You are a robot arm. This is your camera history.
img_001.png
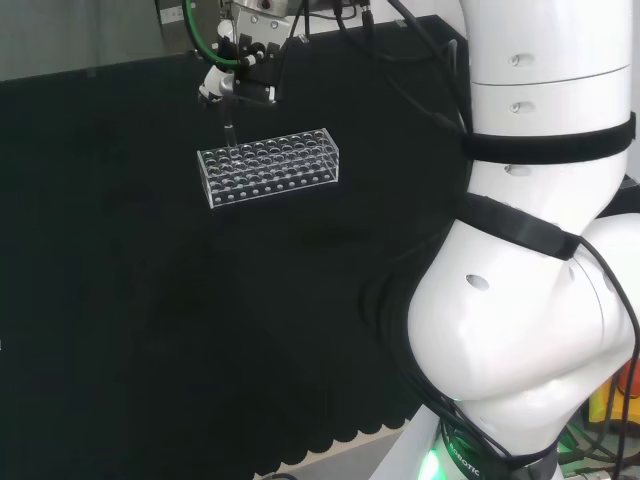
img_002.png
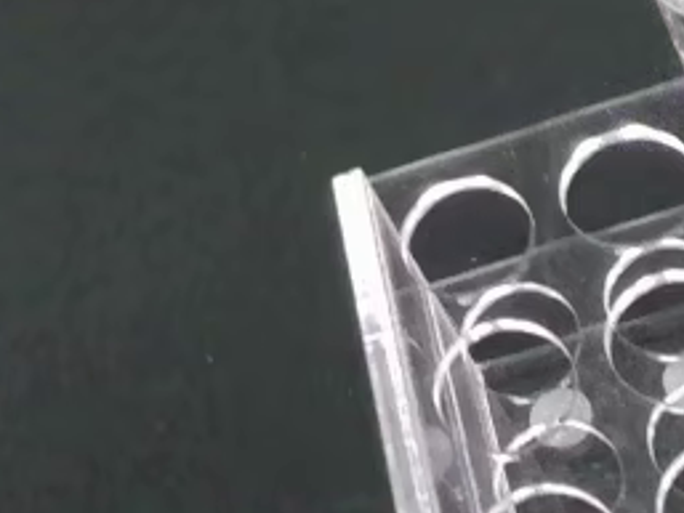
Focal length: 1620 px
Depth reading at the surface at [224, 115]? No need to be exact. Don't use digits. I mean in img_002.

Thirty-four centimetres.

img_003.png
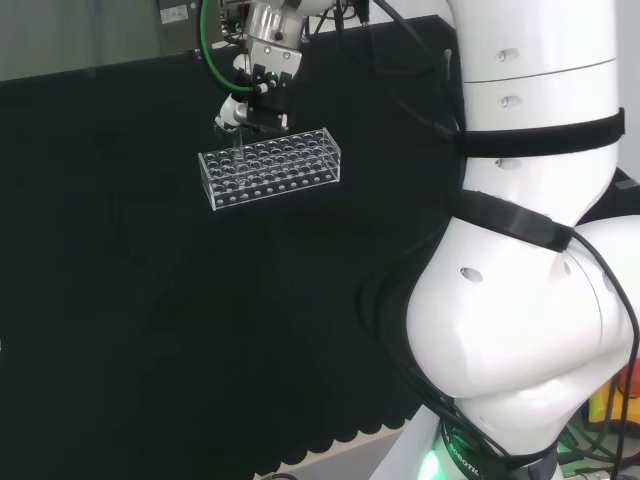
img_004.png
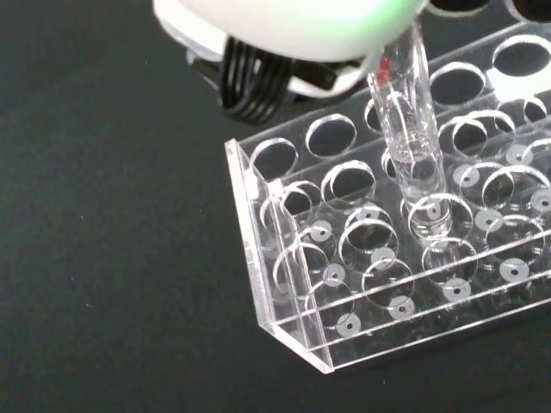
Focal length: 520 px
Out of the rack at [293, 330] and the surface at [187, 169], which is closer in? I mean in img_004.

The rack at [293, 330].

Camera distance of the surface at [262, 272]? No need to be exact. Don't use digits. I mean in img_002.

Thirty-two centimetres.

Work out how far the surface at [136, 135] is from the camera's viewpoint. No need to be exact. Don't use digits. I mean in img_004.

Thirty-four centimetres.

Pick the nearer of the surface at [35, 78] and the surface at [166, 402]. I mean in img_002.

The surface at [166, 402].

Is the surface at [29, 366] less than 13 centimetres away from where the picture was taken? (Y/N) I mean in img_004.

N.

